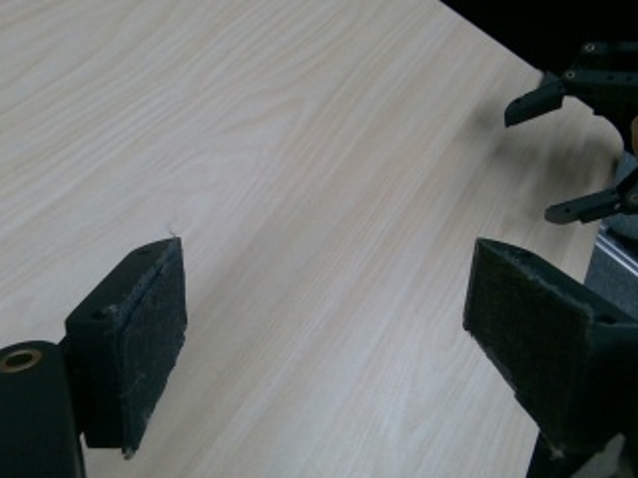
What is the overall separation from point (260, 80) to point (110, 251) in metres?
0.162

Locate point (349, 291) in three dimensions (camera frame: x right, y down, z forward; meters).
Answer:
(0.017, 0.031, 0.253)

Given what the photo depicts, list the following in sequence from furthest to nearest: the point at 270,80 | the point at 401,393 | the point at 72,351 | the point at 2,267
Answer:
the point at 270,80, the point at 401,393, the point at 2,267, the point at 72,351

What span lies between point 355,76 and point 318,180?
0.358ft

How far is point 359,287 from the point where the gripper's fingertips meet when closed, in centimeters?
14.6

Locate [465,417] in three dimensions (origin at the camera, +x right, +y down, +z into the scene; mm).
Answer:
(80, 98, 243)

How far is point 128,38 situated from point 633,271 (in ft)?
4.981

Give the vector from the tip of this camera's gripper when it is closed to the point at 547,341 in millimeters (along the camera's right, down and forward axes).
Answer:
(38, 10, -37)

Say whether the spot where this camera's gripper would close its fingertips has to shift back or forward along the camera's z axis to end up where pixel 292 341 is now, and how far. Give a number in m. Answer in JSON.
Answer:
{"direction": "forward", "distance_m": 0.115}

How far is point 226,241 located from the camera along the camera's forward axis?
242 millimetres

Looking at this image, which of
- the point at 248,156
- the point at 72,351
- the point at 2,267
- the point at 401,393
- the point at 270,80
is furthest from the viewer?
the point at 270,80

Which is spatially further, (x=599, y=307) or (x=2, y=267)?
(x=2, y=267)

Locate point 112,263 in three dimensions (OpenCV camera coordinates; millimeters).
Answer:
(-106, 13, 215)

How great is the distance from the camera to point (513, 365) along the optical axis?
3.39 inches

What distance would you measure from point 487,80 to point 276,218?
0.828ft

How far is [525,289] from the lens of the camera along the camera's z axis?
8.3 centimetres

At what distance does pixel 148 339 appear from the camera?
0.246 feet

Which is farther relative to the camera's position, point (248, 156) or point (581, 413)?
point (248, 156)

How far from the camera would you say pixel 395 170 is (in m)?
0.309

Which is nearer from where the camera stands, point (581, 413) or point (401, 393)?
point (581, 413)

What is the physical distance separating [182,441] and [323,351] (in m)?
0.082

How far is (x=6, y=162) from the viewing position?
8.65 inches

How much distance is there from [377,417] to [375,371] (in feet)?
0.076

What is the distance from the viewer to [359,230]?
10.86 inches

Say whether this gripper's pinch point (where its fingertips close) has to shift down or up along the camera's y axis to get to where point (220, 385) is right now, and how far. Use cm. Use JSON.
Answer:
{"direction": "down", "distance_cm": 6.4}

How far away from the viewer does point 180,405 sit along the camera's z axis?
0.650 ft

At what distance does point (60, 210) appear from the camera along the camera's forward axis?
0.716 ft
